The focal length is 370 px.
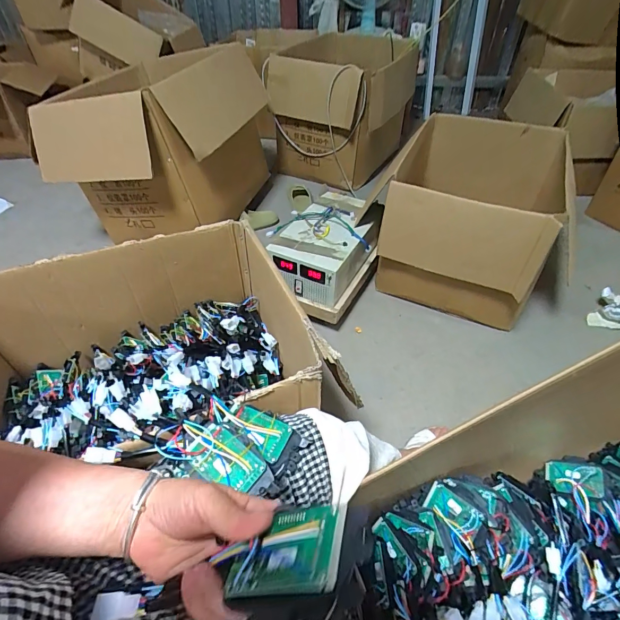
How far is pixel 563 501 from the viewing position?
2.123 feet

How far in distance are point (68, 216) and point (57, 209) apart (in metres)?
0.061

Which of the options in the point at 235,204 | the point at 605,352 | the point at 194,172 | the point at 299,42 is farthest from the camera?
the point at 299,42

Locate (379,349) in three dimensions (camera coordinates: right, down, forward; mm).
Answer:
(206, 116, 1099)

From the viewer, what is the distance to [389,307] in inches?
47.43

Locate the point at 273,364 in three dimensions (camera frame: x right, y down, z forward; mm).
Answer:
(-77, 115, 792)

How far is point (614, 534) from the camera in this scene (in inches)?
23.65

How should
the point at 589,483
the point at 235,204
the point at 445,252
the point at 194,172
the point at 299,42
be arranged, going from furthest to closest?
the point at 299,42 → the point at 235,204 → the point at 194,172 → the point at 445,252 → the point at 589,483

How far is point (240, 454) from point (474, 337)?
922 mm

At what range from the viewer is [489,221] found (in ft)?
2.736

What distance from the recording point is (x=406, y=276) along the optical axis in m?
1.108

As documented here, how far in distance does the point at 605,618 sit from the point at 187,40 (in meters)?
2.044

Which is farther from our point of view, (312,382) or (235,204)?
(235,204)

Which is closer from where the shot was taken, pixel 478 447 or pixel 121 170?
pixel 478 447

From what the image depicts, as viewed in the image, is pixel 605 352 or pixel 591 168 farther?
pixel 591 168

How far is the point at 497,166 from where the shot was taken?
139.7 centimetres

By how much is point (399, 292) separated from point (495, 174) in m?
0.668

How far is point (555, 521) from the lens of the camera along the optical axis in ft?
1.926

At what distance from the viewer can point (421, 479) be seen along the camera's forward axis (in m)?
0.589

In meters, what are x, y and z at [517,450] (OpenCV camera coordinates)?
(0.352, 0.239, 0.633)

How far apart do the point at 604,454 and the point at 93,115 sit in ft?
4.413

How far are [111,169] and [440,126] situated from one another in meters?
1.115

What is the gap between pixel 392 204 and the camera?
104.7 centimetres
